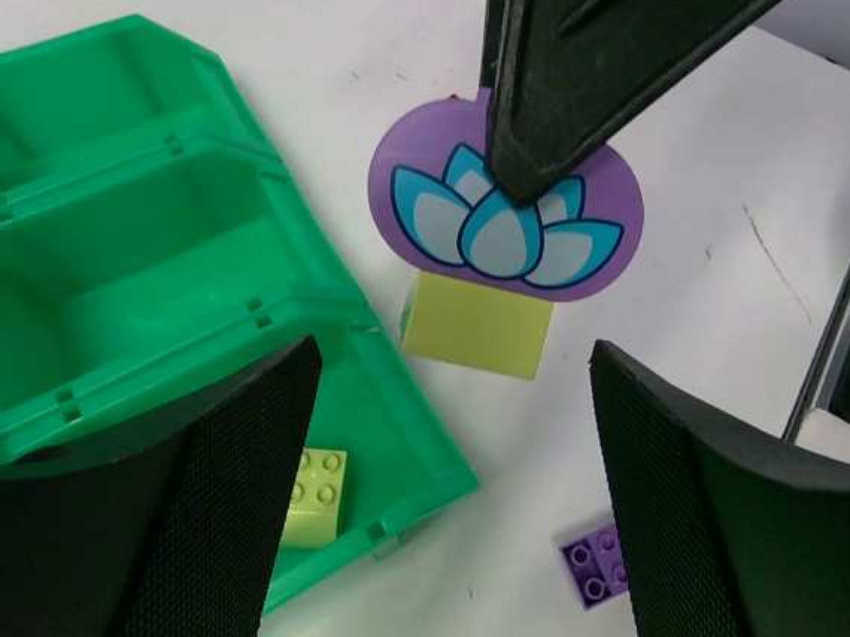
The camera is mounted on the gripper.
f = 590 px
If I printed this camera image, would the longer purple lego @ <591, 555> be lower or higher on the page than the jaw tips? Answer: lower
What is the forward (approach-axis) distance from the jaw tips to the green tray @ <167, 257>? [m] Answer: around 0.168 m
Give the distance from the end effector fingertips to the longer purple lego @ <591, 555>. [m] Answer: around 0.203 m
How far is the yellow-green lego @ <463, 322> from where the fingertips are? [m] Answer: around 0.022 m
